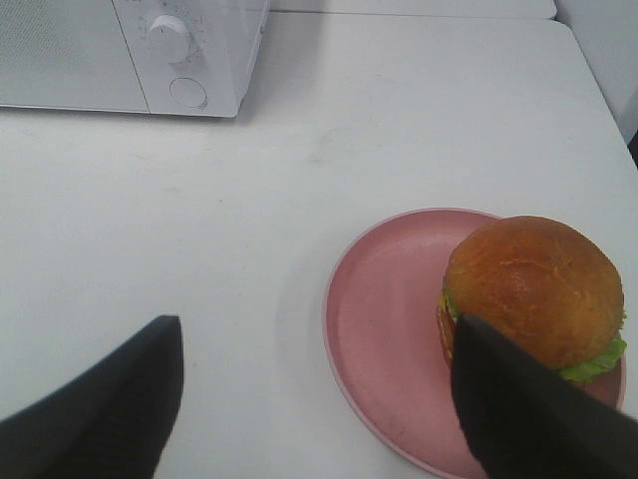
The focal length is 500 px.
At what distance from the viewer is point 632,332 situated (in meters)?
0.373

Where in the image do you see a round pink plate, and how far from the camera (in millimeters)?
[384,330], 376 millimeters

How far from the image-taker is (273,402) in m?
0.343

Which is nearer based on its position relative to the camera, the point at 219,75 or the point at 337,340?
the point at 337,340

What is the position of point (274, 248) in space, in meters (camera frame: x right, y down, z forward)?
(-0.038, 0.025, 0.427)

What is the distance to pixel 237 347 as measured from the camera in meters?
0.369

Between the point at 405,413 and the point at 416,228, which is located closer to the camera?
the point at 405,413

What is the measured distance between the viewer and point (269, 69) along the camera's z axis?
0.600 meters

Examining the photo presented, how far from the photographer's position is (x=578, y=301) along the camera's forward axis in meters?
0.284

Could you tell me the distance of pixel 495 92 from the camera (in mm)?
568

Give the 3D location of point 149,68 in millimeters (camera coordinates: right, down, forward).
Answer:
(-162, -145, 478)

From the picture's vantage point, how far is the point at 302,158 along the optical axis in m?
0.500

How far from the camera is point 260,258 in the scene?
0.421m

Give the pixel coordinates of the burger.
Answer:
(528, 288)

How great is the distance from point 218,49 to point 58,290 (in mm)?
249

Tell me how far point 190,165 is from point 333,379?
0.850 feet

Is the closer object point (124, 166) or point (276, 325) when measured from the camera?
point (276, 325)

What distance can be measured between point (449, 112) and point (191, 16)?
0.282 m

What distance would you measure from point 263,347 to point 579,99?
0.444m
